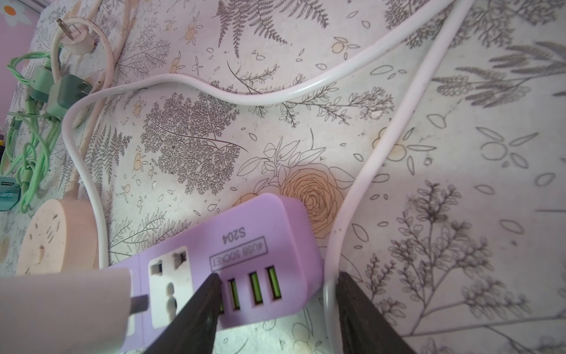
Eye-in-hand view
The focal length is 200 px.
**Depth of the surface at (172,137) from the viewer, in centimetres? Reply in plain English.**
Measured from the camera, the surface at (172,137) is 18.1 centimetres away.

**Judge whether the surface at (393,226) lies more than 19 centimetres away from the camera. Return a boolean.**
False

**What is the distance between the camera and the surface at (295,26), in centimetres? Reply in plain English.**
Measured from the camera, the surface at (295,26) is 14.3 centimetres away.

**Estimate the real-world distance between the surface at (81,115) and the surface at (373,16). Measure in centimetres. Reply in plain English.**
A string stretched from the surface at (81,115) to the surface at (373,16) would measure 35.8 centimetres.

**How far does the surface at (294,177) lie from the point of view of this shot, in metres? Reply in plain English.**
Along the camera's viewing axis, the surface at (294,177) is 0.122 metres out.

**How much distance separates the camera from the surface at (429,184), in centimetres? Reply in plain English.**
In this image, the depth of the surface at (429,184) is roughly 9.3 centimetres.

